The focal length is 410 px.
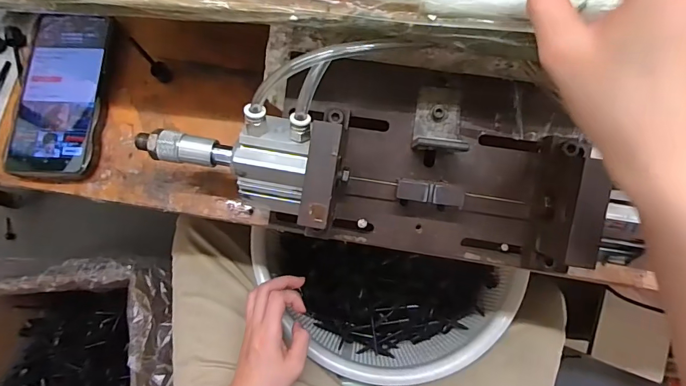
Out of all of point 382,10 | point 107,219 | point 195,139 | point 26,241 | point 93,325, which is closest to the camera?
point 382,10

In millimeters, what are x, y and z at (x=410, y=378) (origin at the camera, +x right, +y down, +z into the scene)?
(82, 224, 497)

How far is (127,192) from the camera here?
1.221 feet

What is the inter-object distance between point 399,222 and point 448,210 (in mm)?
41

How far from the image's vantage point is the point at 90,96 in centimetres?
38.3

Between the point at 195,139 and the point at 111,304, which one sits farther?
the point at 111,304

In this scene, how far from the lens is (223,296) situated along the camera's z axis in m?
0.51

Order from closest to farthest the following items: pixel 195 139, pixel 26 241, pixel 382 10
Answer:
pixel 382 10
pixel 195 139
pixel 26 241

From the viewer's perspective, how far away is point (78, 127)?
0.38 m

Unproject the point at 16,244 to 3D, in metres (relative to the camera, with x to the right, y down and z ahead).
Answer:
(-0.841, 0.134, 1.058)

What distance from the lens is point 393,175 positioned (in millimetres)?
336

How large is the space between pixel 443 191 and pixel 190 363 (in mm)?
357

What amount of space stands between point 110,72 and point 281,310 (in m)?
0.29

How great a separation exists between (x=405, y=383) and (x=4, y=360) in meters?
0.68

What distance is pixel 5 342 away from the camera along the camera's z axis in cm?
70.3

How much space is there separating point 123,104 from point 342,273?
1.053 feet

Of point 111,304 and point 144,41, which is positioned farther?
point 111,304

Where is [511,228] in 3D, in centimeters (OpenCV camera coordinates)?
(13.7, 2.9, 33.4)

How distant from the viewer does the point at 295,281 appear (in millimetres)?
476

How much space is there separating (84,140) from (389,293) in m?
0.38

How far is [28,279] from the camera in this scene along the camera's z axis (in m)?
0.62

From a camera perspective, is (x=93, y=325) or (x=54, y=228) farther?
(x=54, y=228)

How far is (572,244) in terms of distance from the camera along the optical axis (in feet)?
0.86
